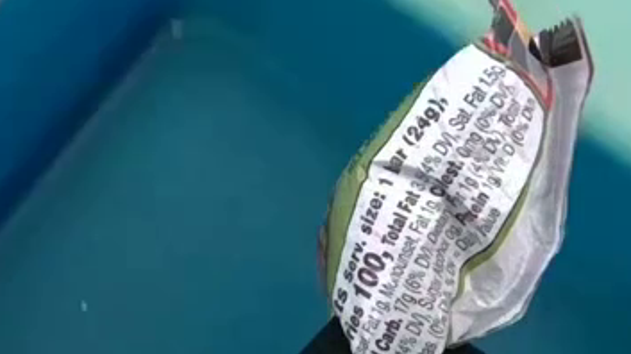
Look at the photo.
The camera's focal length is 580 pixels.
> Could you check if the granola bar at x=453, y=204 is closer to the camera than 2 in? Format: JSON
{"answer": false}
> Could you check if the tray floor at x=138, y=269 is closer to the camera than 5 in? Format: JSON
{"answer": false}
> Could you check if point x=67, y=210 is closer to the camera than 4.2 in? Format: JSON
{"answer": false}
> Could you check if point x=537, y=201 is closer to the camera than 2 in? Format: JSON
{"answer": false}
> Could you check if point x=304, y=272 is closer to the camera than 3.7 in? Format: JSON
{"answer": false}
